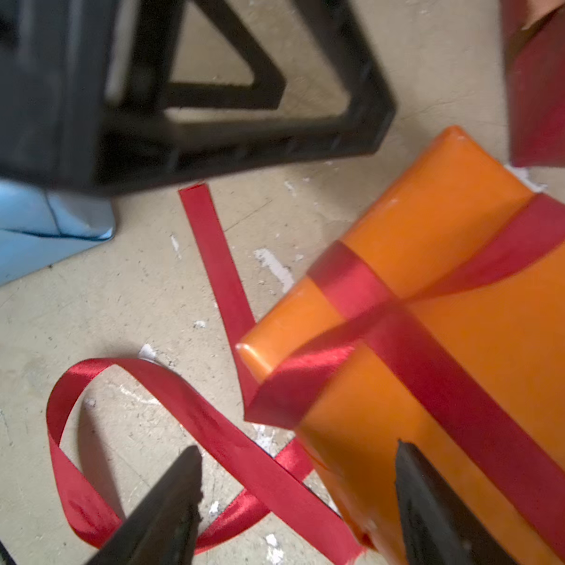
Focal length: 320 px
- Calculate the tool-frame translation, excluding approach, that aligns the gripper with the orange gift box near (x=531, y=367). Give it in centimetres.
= right by 8.6, then up by 0.9
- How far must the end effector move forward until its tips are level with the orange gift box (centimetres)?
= 2.9
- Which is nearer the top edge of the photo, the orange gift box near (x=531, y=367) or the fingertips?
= the orange gift box near (x=531, y=367)
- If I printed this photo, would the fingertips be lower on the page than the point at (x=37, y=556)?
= no
